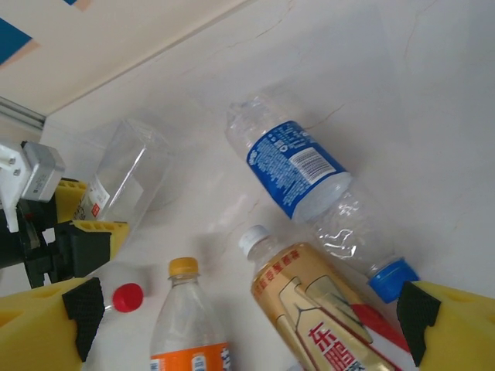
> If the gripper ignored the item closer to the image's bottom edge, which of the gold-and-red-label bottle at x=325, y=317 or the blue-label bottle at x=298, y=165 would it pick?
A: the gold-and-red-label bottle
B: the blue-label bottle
B
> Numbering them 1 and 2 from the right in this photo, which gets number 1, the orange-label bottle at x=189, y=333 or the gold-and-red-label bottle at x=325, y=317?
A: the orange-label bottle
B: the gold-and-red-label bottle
B
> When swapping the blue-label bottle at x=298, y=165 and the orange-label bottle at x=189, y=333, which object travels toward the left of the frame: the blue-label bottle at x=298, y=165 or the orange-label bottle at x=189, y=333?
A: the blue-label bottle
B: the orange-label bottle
A
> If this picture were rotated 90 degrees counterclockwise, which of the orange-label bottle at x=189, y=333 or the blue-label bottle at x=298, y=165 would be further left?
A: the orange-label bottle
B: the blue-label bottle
B
